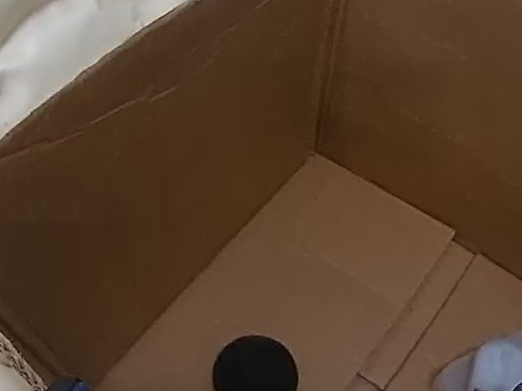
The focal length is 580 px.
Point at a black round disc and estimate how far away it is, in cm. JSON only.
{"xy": [253, 368], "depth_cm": 35.6}
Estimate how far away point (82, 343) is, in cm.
30.8
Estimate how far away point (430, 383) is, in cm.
36.7
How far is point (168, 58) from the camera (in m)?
0.241
